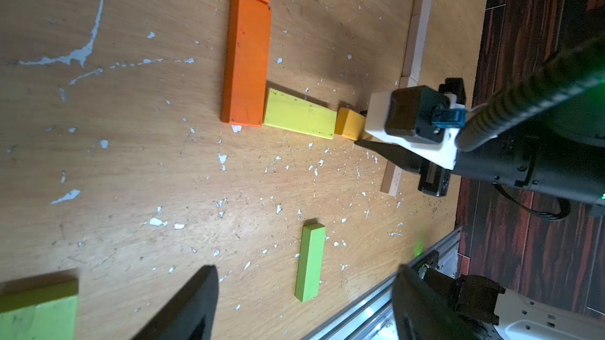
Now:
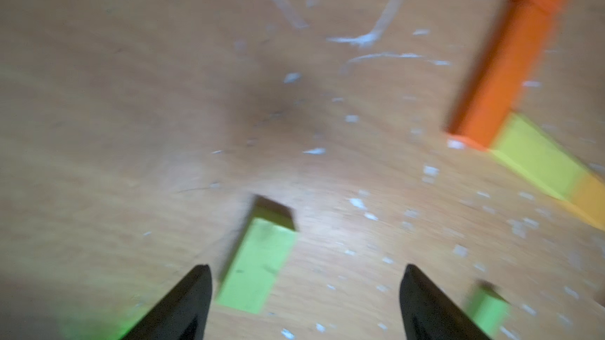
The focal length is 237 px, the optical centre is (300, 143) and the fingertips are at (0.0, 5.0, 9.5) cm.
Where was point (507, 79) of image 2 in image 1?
[253, 63]
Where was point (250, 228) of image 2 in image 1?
out of view
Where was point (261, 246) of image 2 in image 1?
[25, 339]
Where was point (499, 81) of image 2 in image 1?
[246, 67]
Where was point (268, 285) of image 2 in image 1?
out of view
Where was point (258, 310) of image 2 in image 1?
out of view
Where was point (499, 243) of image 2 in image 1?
[306, 188]
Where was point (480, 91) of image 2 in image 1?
[234, 78]
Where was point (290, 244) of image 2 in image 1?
[75, 311]
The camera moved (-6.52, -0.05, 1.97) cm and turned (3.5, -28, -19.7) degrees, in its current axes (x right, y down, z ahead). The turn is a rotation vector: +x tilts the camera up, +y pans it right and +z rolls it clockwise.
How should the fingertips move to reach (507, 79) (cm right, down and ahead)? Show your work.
In image 1: (253, 63)
Lens distortion: small
Corrected for the turn = (253, 63) rotated by (-3.5, 28, 19.7) degrees = (398, 84)
Disparity in x = 398 - 507 = -109 px
Pixels from centre = 398 - 300 = 98 px
Depth = (focal length * move right - pixels from centre * move ahead) / disparity = (237 * (-6.52) - 98 * 1.97) / (-109) = (-1545.24 - 193.06) / (-109) = -1738.3 / (-109) = 15.9 cm
Right of the camera ≈ 13.9 cm
Down from the camera ≈ -4.0 cm
From the fingertips = (right, down, depth) - fingertips = (13.9, -4.0, 15.9) - (0.0, 5.0, 9.5) = (13.9, -9.0, 6.4) cm
If I closed now, would that point be between the fingertips? no
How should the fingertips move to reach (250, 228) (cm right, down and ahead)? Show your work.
In image 1: out of view, so can't triangulate
Estimated depth ≈ 14.2 cm
Right of the camera ≈ -3.0 cm
Down from the camera ≈ 4.8 cm
From the fingertips = (right, down, depth) - fingertips = (-3.0, 4.8, 14.2) - (0.0, 5.0, 9.5) = (-3.0, -0.2, 4.7) cm
If I closed now, would that point be between the fingertips? no
